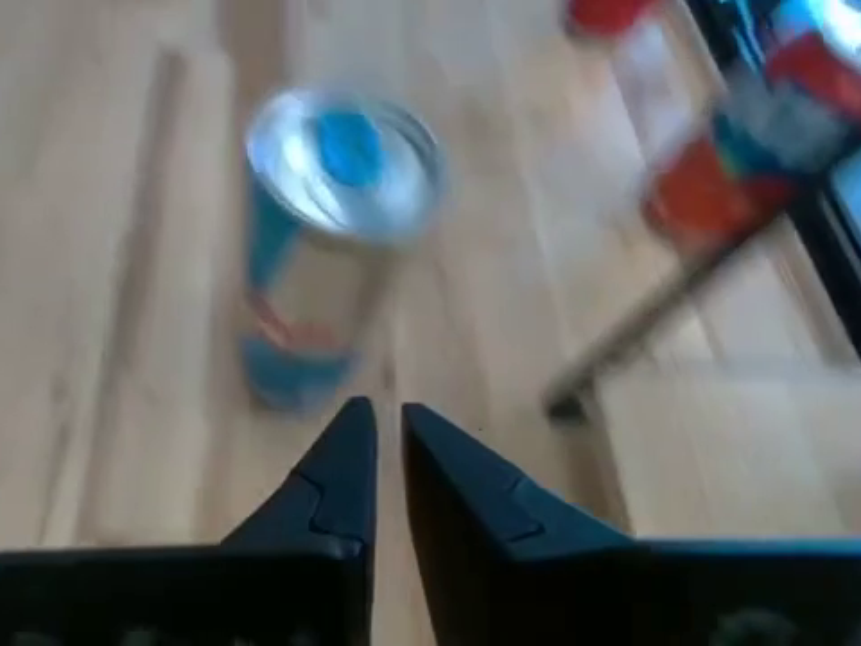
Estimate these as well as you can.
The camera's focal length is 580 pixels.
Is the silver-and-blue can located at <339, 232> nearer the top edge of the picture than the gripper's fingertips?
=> yes
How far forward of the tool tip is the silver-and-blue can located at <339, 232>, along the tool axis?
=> roughly 0.048 meters
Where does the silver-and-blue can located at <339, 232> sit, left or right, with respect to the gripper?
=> left
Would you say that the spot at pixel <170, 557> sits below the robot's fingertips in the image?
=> yes
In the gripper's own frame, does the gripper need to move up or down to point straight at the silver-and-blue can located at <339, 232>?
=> up
